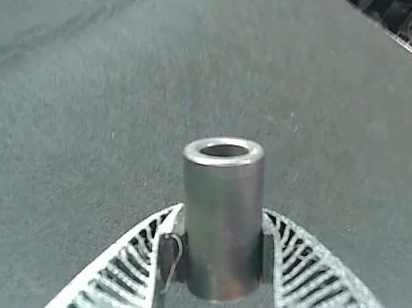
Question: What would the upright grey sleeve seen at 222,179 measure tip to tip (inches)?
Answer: 1.6 in.

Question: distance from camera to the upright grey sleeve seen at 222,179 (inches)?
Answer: 4.5 in.

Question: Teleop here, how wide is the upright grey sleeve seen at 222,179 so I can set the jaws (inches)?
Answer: 0.7 in.

